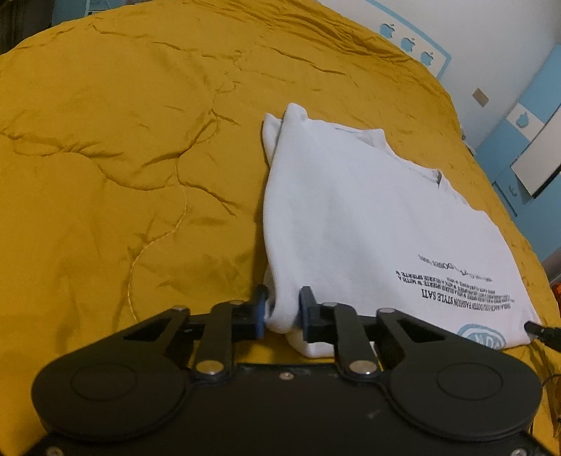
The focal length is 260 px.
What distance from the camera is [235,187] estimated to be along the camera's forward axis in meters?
0.204

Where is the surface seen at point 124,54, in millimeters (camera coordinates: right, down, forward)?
(-235, -249, 254)

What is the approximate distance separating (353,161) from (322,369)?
24.1 cm

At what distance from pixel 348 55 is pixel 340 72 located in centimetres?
44.4

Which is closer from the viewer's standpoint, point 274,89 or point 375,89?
point 274,89

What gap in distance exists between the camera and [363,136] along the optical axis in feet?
1.135

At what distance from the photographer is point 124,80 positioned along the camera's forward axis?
218mm

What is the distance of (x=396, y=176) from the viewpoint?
295 millimetres

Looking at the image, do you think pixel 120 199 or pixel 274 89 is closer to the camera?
pixel 120 199

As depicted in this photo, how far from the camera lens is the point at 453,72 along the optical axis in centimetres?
134.3

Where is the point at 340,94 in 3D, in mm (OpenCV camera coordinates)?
(115, -302, 527)

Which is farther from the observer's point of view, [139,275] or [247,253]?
[247,253]

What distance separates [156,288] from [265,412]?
0.342ft

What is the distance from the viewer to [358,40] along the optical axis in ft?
3.320

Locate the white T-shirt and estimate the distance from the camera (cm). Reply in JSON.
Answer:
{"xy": [358, 225], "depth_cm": 19.2}

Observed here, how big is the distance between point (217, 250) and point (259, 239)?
0.109 ft

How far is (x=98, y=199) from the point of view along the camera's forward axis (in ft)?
0.451

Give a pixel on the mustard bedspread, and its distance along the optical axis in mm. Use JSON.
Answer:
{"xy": [122, 139], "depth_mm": 174}

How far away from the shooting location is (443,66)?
4.294ft
